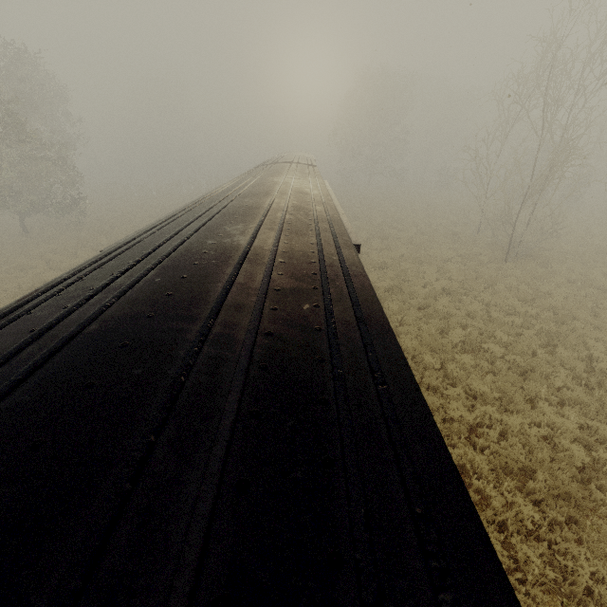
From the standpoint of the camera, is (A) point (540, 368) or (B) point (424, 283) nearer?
(A) point (540, 368)

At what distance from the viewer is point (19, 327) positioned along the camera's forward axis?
7.32ft

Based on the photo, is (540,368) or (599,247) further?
(599,247)

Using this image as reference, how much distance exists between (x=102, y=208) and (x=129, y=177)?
1105 inches

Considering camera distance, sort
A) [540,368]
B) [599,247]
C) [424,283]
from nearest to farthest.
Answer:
[540,368] → [424,283] → [599,247]

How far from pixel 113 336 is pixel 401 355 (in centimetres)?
186

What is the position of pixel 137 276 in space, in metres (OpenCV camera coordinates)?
(-1.49, -0.24, 2.72)

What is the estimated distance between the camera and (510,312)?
41.4 feet

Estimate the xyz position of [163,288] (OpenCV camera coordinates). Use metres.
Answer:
(-1.15, -0.12, 2.50)

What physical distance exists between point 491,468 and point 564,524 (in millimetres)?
1346

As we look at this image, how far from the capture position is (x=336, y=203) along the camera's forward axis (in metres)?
6.93

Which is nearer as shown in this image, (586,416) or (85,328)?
(85,328)

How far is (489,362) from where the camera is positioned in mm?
9953

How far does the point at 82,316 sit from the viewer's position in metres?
2.20

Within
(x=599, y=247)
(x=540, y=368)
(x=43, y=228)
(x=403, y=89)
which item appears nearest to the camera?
(x=540, y=368)

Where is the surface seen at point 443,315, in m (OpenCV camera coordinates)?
(5.68, 0.48, 12.33)

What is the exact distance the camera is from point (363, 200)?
33.7 meters

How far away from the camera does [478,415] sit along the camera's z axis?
769 cm

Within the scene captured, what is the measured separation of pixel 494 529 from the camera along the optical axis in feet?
19.0

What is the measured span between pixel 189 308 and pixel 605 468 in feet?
30.1

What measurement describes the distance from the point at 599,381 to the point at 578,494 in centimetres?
493
